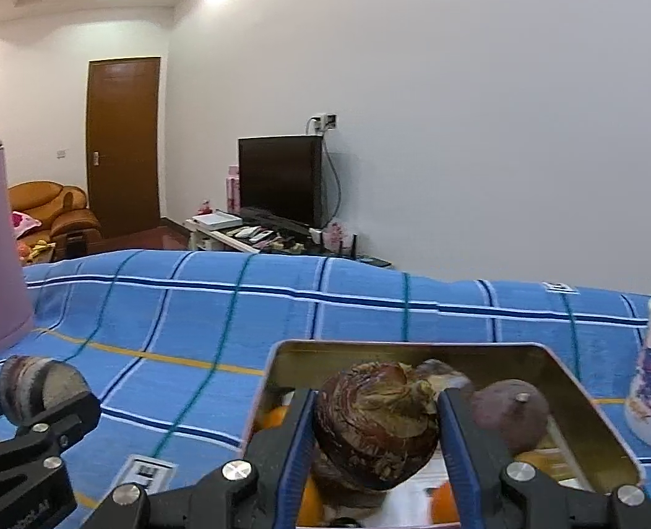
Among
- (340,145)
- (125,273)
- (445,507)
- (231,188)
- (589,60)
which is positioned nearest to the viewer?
(445,507)

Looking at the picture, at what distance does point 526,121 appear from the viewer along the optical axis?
3.509 ft

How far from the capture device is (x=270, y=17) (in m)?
2.108

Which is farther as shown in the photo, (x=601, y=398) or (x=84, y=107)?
(x=84, y=107)

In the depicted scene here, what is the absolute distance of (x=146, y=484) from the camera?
17.9cm

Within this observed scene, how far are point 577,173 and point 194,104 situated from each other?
3.268 meters

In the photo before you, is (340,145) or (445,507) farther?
(340,145)

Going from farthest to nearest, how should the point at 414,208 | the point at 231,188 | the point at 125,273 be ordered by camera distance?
the point at 231,188 → the point at 414,208 → the point at 125,273

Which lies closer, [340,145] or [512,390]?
[512,390]

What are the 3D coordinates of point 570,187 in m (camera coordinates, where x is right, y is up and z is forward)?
(0.753, 0.262, 0.993)

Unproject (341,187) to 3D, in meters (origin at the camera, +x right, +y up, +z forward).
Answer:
(0.072, 0.376, 1.837)

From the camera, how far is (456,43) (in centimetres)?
120.5

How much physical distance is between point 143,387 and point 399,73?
1.543m

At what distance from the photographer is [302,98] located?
1.968 metres

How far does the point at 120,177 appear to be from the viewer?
13.003 ft

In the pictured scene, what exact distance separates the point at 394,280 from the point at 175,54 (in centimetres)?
447.4

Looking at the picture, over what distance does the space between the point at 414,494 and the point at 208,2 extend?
392.5cm

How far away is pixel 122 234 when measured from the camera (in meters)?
4.128

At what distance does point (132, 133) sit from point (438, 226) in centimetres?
396.7

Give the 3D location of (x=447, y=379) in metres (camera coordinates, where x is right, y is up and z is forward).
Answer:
(0.077, -0.073, 0.225)

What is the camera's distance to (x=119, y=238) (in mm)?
3990

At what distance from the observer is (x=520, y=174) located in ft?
3.702

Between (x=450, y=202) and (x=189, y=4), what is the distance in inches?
149.38
